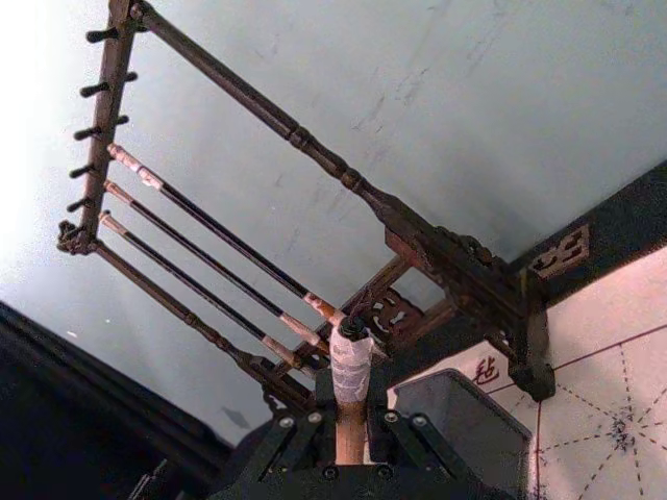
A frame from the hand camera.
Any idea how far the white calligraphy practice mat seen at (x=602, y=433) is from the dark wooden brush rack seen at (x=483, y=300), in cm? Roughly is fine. Between the white calligraphy practice mat seen at (x=602, y=433) and the dark wooden brush rack seen at (x=483, y=300), the distance is 9 centimetres.
